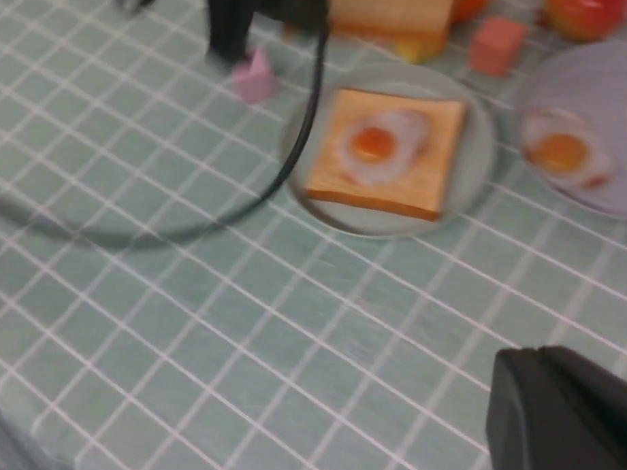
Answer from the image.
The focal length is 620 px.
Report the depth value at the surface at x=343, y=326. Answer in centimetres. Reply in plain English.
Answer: Approximately 49.0cm.
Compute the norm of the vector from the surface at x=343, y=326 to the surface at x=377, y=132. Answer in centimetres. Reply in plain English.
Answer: Somewhere around 17.3cm.
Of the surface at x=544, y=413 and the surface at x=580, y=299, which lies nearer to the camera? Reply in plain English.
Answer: The surface at x=544, y=413, it seems.
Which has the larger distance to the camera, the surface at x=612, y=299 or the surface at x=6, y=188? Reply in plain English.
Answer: The surface at x=6, y=188 is further.
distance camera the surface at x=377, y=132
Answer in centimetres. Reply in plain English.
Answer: The surface at x=377, y=132 sits about 54.4cm away.
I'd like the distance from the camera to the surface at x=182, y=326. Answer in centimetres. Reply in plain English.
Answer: The surface at x=182, y=326 sits about 50.2cm away.
